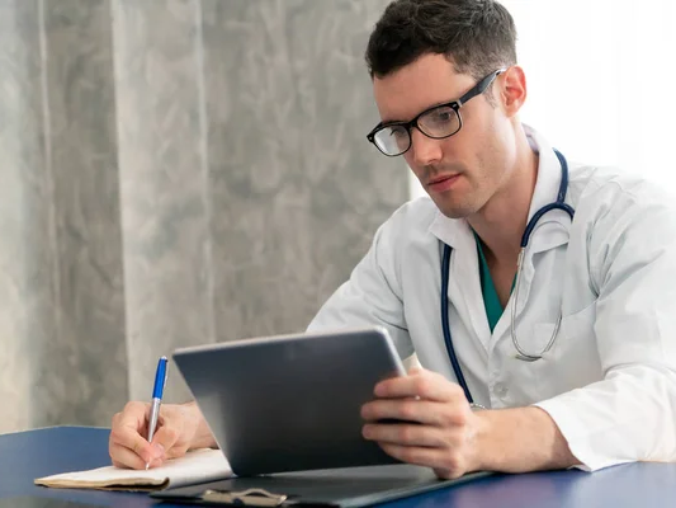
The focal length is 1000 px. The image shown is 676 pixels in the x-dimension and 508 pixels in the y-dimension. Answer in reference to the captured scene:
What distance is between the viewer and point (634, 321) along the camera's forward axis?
1339 mm

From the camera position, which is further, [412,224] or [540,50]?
[540,50]

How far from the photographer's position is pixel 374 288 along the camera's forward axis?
1882 millimetres

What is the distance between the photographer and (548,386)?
1.57 meters

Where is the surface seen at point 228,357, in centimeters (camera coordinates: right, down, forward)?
(-12, 11, 108)

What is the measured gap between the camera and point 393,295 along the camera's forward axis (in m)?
1.88

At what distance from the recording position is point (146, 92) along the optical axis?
3.44 meters

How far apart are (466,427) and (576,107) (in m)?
1.70

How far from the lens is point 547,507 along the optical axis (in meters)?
0.94

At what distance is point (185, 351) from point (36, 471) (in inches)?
17.0

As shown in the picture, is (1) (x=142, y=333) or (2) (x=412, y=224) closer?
(2) (x=412, y=224)

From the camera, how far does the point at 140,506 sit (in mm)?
1078

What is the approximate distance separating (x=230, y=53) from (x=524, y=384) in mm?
2175

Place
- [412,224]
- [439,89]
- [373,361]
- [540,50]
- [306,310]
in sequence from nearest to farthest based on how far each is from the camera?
[373,361]
[439,89]
[412,224]
[540,50]
[306,310]

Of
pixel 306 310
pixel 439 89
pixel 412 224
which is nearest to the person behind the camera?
pixel 439 89

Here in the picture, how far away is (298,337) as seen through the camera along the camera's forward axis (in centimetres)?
101

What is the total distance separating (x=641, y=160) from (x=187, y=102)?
1679mm

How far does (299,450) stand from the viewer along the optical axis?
1.15 m

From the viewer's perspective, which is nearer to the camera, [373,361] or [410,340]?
[373,361]

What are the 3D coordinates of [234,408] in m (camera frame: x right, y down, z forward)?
(-0.12, 0.17, 1.13)

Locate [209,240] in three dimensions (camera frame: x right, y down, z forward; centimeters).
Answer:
(-46, -5, 357)

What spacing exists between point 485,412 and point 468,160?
0.57 m

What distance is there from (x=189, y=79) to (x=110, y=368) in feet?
3.42
